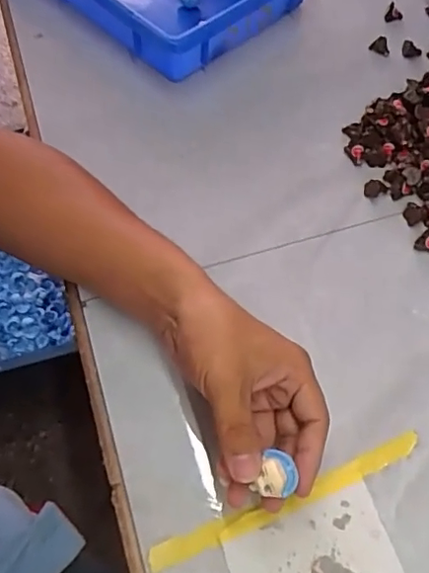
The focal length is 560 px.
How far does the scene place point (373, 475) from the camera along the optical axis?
40.6cm

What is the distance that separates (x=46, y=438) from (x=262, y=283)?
793 millimetres

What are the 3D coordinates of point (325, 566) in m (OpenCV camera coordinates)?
(0.074, 0.182, 0.377)

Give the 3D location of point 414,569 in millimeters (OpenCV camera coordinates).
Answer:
(134, 188, 382)

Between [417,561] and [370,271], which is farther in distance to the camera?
[370,271]

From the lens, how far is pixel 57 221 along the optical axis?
1.411 feet

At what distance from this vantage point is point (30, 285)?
108.7cm

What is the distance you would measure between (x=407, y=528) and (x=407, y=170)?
0.307 metres

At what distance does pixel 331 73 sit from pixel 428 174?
0.193m

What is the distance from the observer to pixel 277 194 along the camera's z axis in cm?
51.7

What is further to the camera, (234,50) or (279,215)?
(234,50)

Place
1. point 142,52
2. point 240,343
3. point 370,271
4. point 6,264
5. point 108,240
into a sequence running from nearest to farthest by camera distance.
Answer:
1. point 240,343
2. point 108,240
3. point 370,271
4. point 142,52
5. point 6,264

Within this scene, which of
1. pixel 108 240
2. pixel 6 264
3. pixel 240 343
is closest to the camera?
pixel 240 343

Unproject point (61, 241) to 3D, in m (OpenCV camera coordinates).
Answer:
(-0.116, -0.035, 0.432)

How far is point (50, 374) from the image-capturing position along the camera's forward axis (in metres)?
1.131

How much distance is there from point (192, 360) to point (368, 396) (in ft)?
0.498

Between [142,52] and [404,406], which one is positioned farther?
[142,52]

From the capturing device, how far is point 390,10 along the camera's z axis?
0.636 metres

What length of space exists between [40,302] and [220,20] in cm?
69.5

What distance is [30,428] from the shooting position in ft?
3.668

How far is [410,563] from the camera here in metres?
0.383

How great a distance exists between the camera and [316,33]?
640mm

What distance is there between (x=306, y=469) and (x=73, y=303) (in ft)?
0.738
